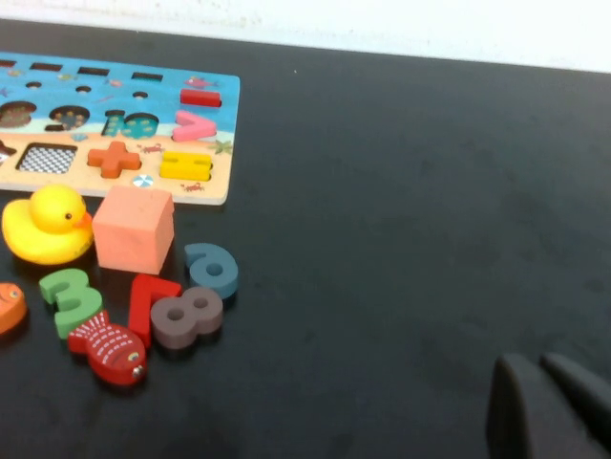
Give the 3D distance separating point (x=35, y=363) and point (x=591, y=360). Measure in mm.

Around 292mm.

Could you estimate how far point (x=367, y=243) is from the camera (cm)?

Approximately 37.2cm.

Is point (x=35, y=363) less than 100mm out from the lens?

no

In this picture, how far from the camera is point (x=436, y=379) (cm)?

Roughly 30.1cm from the viewpoint.

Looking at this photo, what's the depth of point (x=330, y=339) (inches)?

Depth: 12.3in.

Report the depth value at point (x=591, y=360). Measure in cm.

That's 32.1cm.

